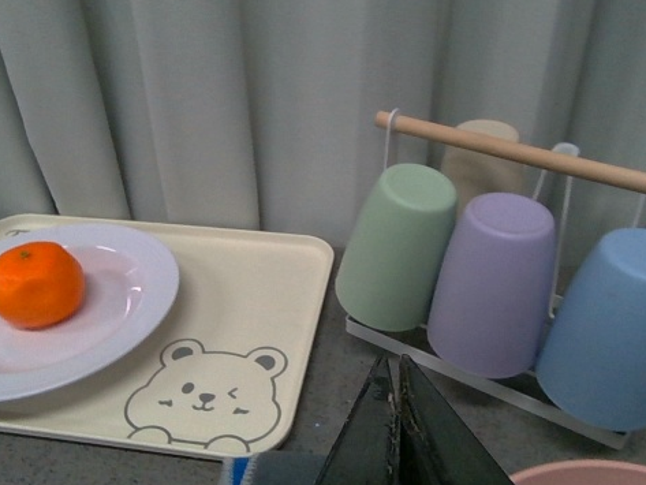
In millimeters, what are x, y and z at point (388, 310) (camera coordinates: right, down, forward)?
(47, 49, 389)

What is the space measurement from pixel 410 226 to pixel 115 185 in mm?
375

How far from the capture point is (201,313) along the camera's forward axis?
49.8 cm

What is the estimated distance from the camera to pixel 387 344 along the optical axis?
46.0 centimetres

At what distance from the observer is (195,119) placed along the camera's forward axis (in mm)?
513

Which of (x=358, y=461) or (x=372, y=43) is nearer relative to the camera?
(x=358, y=461)

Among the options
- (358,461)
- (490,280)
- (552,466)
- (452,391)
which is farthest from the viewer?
(452,391)

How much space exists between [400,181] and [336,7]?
0.600ft

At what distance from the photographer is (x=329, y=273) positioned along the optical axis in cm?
54.9

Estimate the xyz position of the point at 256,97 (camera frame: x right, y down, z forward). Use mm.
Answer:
(-64, -140, 527)

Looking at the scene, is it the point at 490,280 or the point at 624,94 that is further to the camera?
the point at 624,94

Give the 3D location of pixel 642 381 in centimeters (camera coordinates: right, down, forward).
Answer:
(18.1, 7.9, 30.1)

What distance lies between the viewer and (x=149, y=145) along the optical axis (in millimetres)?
564

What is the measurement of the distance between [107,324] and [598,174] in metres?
0.413

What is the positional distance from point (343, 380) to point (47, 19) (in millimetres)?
398

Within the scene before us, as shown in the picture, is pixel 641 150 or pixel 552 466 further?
pixel 641 150

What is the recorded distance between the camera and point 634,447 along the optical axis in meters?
0.376

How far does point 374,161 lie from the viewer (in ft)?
1.719

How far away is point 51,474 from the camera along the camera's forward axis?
364 millimetres

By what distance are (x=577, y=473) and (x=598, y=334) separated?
0.084 m

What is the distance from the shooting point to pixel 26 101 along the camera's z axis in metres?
0.516

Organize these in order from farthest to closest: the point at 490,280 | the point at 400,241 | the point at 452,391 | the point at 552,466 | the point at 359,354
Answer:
1. the point at 359,354
2. the point at 452,391
3. the point at 400,241
4. the point at 490,280
5. the point at 552,466

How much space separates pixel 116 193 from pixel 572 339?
481 millimetres
